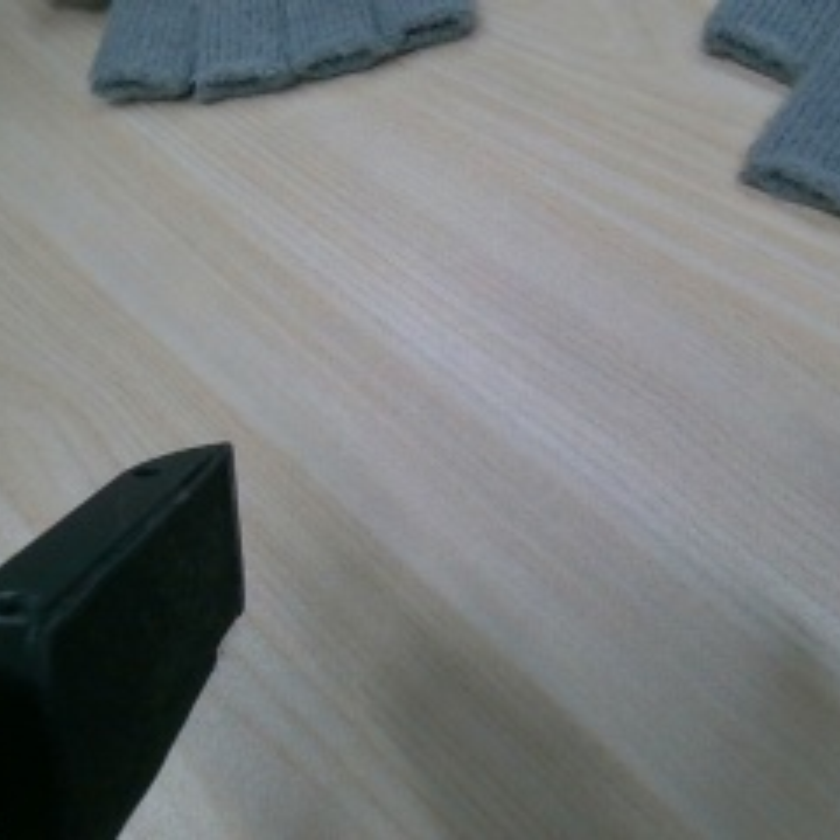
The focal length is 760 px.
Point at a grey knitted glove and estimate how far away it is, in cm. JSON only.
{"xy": [208, 50], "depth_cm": 18.1}
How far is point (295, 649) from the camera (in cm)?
12.4
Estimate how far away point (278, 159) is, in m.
0.175
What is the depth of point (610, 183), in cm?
16.4
